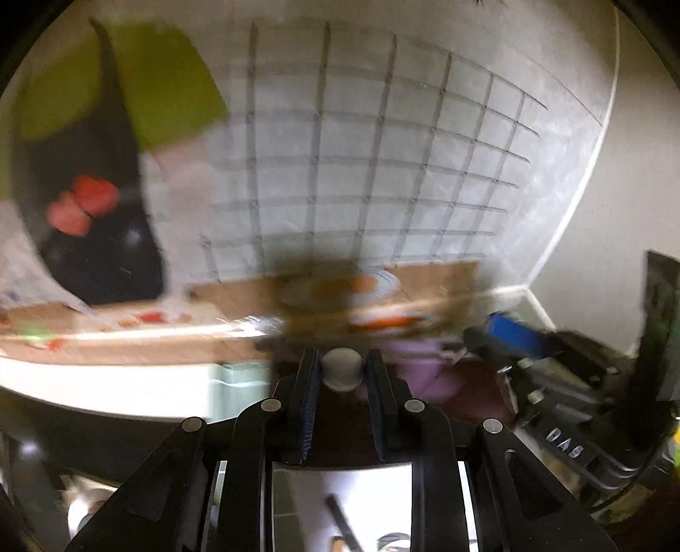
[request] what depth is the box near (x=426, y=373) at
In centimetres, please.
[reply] Roughly 19cm.
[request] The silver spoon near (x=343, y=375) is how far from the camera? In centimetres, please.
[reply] 11cm, roughly.
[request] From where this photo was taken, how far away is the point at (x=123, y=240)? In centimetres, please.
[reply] Close to 15cm.
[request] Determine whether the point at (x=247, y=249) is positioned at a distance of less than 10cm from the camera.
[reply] No
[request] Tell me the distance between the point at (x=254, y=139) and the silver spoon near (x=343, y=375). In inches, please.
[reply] Somewhere around 6in.
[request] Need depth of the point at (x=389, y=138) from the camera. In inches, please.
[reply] 6in, roughly.
